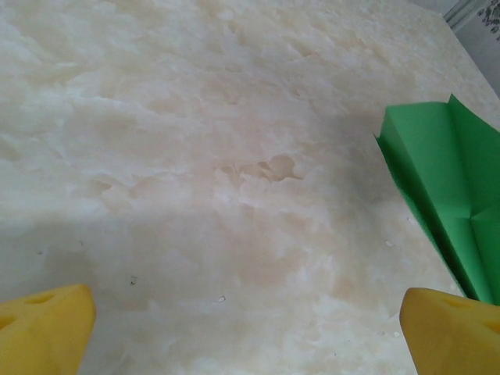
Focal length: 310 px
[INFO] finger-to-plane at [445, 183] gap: 19.4 cm
